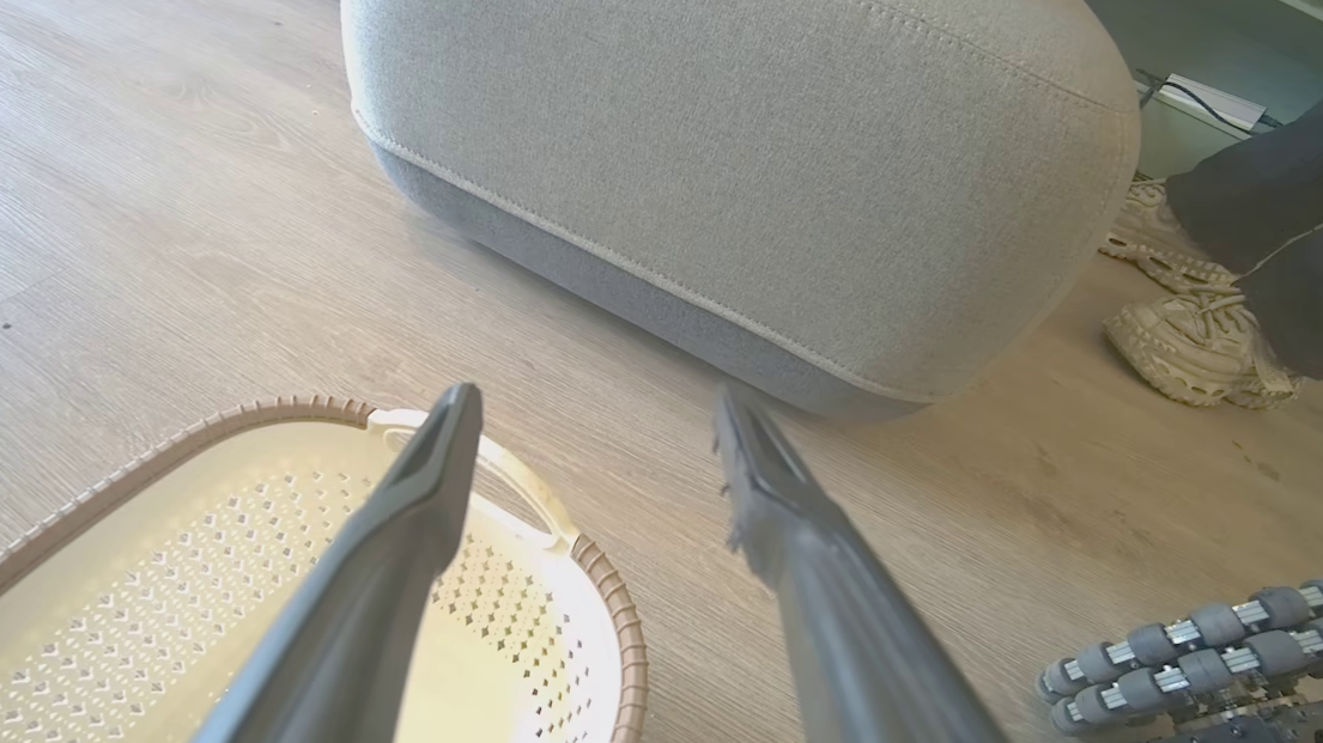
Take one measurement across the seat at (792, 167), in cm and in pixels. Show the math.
Physical span ≈ 55.0 cm
Endpoints: (383, 167), (1134, 167)
Apparent span = 1134 - 383 = 751 px
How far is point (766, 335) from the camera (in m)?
0.446
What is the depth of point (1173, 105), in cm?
125.8
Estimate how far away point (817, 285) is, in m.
0.404
